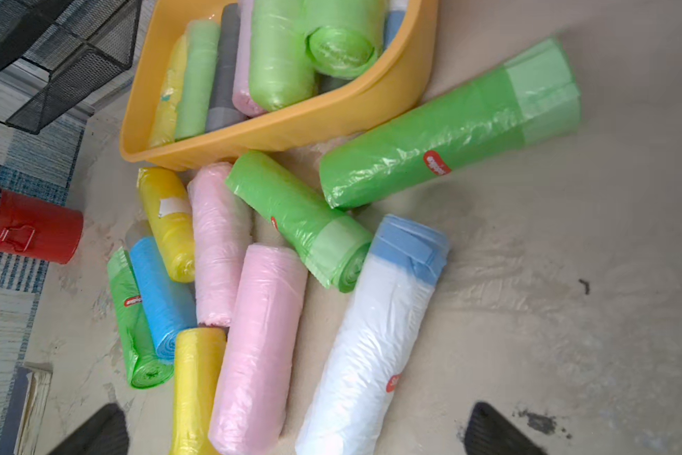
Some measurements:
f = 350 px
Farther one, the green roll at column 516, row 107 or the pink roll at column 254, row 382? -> The farther one is the pink roll.
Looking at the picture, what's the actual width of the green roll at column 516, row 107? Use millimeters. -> Looks like 42 mm.
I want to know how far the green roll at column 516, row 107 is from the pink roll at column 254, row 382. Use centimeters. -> That's roughly 22.4 cm.
